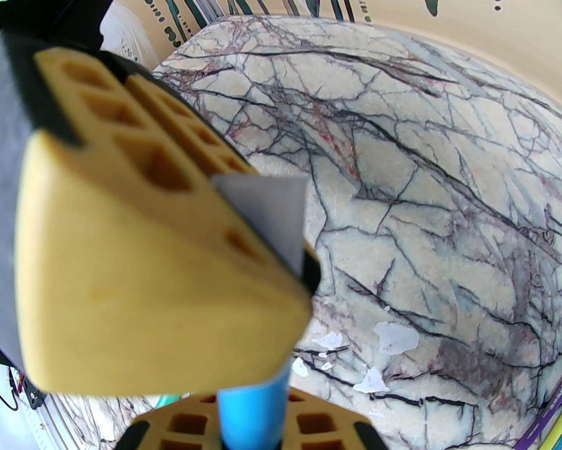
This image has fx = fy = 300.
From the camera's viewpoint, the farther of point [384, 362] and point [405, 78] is point [405, 78].
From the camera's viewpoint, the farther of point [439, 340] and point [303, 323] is point [439, 340].
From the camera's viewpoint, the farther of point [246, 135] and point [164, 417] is point [246, 135].
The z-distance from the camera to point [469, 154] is 0.21 meters.
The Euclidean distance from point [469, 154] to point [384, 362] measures 0.20 meters.
